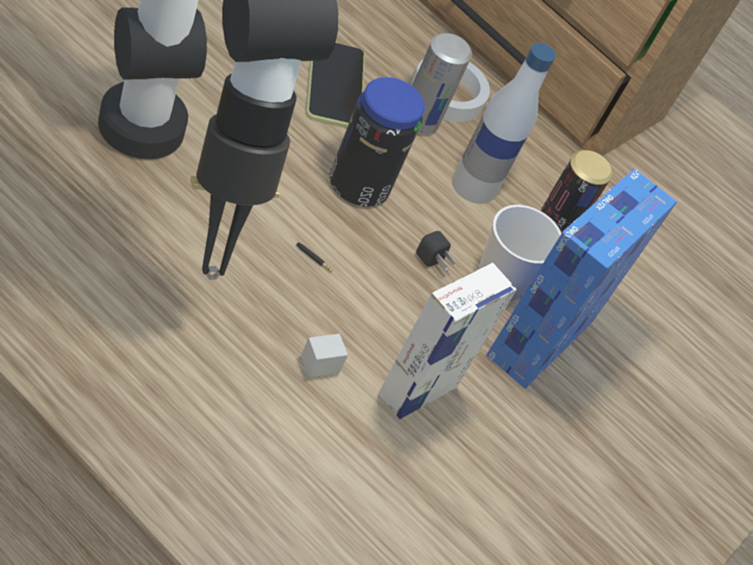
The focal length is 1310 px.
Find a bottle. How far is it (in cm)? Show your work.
Position in the image: (502, 130)
Edge pixels: (484, 111), (529, 133)
Size in the image = √((529 − 484)² + (133 − 111)²) = 50 px
Physical size ≈ 5.9 cm
Depth = focal length × physical size / size in the image = 1310 × 5.9 / 50 = 154.6 cm
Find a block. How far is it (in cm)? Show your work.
Position in the image: (323, 355)
Edge pixels: (302, 358), (346, 352)
Size in the image = √((346 − 302)² + (358 − 352)²) = 44 px
Physical size ≈ 4.9 cm
Depth = focal length × physical size / size in the image = 1310 × 4.9 / 44 = 145.9 cm
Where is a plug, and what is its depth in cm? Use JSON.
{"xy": [312, 256], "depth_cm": 150.2}
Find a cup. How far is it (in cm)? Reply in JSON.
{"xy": [522, 240], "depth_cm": 156.0}
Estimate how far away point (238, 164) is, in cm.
122.9
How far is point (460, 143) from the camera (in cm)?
170.0
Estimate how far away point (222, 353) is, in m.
1.391
